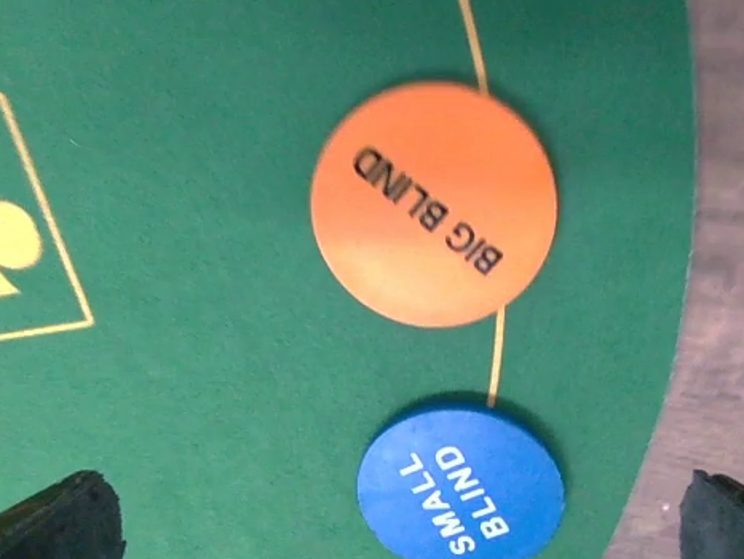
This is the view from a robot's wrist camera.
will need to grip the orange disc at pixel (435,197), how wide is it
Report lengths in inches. 1.9 inches
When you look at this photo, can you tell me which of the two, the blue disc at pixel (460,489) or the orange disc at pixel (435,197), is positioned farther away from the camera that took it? the blue disc
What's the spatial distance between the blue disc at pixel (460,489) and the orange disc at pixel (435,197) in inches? 2.7 inches
